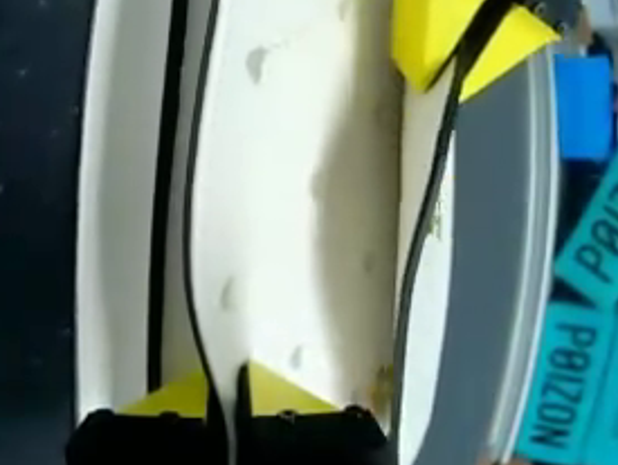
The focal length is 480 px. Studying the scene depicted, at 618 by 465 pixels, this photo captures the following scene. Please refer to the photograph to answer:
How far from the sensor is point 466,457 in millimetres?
479

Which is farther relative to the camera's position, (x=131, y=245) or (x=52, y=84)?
(x=131, y=245)

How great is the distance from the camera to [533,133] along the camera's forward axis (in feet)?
2.67

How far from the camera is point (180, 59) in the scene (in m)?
0.12

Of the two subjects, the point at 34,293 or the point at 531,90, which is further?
the point at 531,90

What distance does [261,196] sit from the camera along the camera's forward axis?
10.7 cm

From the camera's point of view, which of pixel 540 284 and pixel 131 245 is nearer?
pixel 131 245

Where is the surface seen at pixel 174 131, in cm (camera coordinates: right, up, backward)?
(-3.5, 2.6, -11.9)

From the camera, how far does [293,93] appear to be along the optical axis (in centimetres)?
10.9

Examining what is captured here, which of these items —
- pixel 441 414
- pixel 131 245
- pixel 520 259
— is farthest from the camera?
pixel 520 259

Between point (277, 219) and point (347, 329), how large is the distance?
0.183ft

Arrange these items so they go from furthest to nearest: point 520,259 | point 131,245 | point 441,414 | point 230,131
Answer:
point 520,259
point 441,414
point 131,245
point 230,131

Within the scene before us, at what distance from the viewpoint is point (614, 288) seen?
2.445 ft

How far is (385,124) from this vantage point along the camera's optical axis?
0.487ft

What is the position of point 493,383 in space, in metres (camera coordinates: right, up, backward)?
(0.216, -0.175, -0.505)

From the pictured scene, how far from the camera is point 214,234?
9.4 cm

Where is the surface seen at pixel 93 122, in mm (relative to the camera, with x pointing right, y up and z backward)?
(-52, 27, -106)

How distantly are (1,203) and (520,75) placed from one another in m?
0.53

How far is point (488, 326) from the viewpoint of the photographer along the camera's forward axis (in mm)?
435

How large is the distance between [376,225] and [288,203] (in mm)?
46

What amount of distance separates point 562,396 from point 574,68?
63.1 centimetres

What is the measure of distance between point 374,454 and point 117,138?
0.09 meters

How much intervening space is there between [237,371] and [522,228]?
0.48m
